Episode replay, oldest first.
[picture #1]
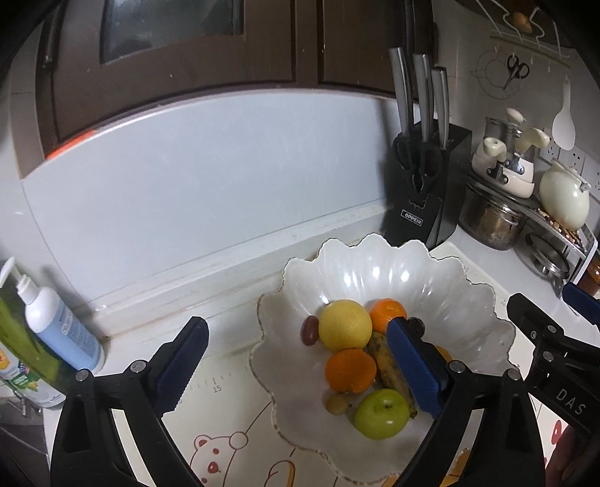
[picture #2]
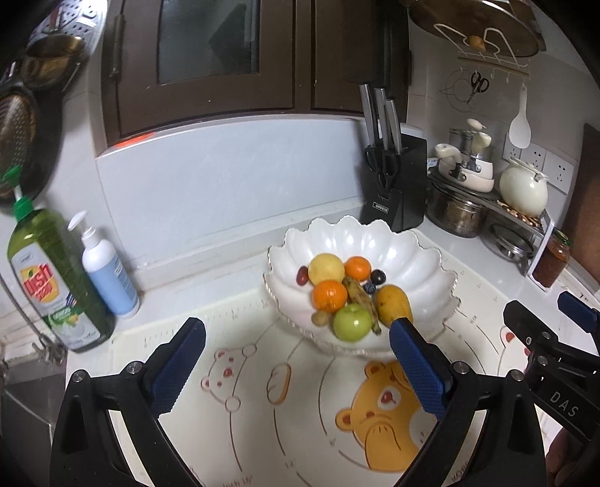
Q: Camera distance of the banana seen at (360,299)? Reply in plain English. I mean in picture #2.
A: Seen from the camera, the banana seen at (360,299) lies at a depth of 30.5cm.
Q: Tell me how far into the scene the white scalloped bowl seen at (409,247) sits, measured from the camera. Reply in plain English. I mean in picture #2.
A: In camera coordinates, the white scalloped bowl seen at (409,247) has a depth of 38.0cm.
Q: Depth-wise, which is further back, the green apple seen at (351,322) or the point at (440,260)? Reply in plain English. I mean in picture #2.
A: Of the green apple seen at (351,322) and the point at (440,260), the one farther from the camera is the point at (440,260).
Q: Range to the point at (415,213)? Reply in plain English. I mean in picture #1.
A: The estimated depth of the point at (415,213) from the camera is 33.4cm.
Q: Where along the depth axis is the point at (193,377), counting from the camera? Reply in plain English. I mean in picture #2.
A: Measured from the camera, the point at (193,377) is 23.8cm away.
